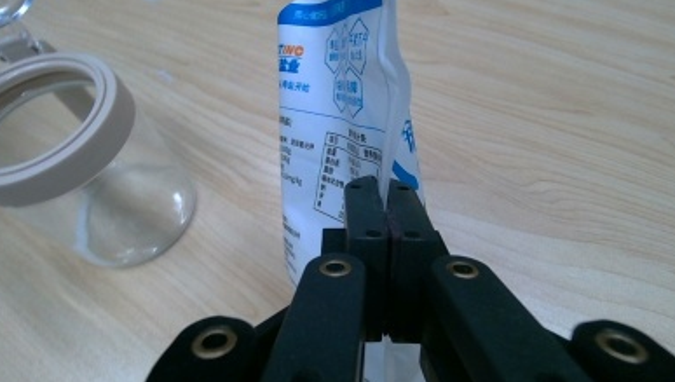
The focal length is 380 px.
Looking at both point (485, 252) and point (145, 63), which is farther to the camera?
point (145, 63)

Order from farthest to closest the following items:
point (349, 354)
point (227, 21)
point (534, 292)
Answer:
point (227, 21) → point (534, 292) → point (349, 354)

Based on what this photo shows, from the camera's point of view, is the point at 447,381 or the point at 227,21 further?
the point at 227,21

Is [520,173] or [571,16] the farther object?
[571,16]

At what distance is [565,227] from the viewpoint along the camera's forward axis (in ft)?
0.703

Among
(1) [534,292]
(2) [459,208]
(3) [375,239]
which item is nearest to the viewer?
(3) [375,239]

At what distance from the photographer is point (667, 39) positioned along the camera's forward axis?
286mm

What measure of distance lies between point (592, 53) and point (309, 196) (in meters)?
0.274

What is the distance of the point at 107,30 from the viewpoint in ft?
1.174

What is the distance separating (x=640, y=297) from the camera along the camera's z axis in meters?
0.190

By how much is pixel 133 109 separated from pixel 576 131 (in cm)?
26.5

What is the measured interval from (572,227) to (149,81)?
0.326 meters

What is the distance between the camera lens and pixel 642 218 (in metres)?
0.212

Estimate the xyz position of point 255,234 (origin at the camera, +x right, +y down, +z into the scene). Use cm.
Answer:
(-4.9, 2.6, 23.0)

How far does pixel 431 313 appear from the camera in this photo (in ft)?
0.242

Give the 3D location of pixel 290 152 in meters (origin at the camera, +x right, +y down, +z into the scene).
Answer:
(-0.017, -0.014, 0.138)

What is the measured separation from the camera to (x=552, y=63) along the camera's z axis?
0.283m

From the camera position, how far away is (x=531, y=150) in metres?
0.244

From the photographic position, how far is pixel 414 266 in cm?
7.8

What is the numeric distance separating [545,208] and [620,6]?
8.62 inches

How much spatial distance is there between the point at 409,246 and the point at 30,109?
8.50 inches

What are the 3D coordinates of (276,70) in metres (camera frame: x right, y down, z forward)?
(-0.049, -0.096, 0.306)
